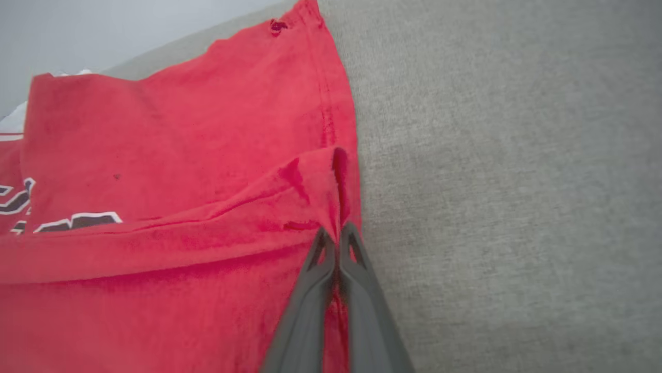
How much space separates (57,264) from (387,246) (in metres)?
0.187

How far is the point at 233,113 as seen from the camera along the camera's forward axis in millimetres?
159

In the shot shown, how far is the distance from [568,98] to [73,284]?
0.289 m

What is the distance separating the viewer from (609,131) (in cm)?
11.5

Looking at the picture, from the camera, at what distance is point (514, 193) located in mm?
111

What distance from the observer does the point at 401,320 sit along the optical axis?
0.329ft

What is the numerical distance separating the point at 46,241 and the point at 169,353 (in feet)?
0.365

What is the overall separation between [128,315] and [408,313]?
0.138 m

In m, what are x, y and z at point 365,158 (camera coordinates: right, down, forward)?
(0.019, -0.014, 0.135)

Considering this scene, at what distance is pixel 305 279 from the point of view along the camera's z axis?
0.074 m

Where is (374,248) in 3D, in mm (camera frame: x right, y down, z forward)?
(19, 28, 114)

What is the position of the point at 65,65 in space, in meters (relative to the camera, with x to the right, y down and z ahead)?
(-0.471, -0.213, 0.426)

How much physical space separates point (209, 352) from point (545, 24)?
0.260 m

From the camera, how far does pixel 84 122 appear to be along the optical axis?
180mm

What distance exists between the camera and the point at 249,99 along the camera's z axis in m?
0.161

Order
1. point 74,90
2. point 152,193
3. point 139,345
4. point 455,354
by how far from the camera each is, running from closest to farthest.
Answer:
1. point 455,354
2. point 139,345
3. point 152,193
4. point 74,90

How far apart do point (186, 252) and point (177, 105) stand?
0.107 metres

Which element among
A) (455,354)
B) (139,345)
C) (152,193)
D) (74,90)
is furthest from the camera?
(74,90)

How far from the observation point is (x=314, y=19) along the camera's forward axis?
0.181 metres

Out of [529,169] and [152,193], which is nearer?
[529,169]

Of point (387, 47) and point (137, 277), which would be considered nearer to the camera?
point (137, 277)

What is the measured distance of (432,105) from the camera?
0.141 m
